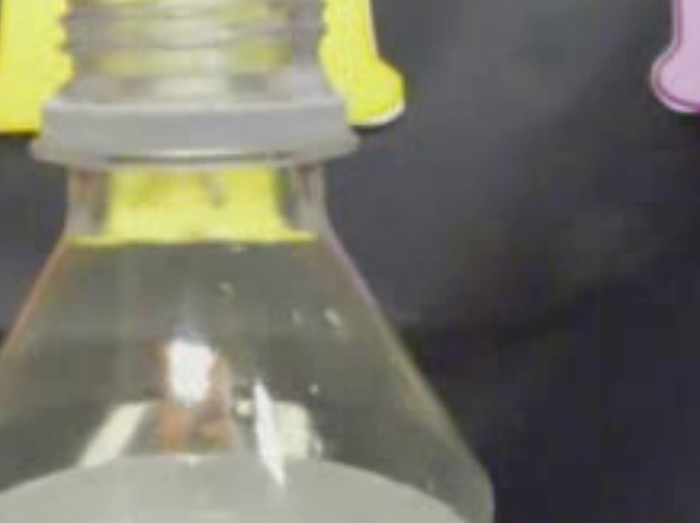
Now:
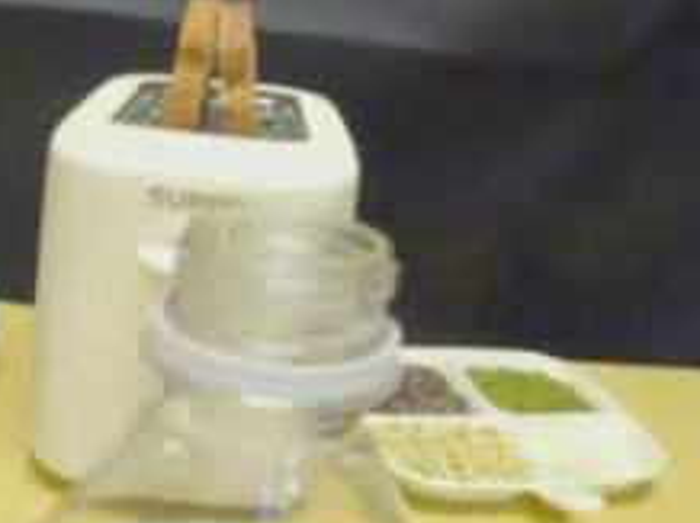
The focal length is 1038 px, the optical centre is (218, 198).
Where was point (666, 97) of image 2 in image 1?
[621, 324]
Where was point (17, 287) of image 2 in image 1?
out of view
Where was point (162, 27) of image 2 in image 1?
hidden
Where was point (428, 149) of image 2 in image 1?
hidden
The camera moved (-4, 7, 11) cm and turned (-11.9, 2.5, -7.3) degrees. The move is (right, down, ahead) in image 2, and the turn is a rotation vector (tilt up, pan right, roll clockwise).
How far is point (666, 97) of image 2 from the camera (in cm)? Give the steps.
Match in image 1: (621, 324)
Lens distortion: too large to triangulate
Estimated depth ≈ 67.5 cm
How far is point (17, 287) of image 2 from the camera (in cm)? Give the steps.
Match in image 1: out of view, so can't triangulate
Estimated depth ≈ 69.0 cm
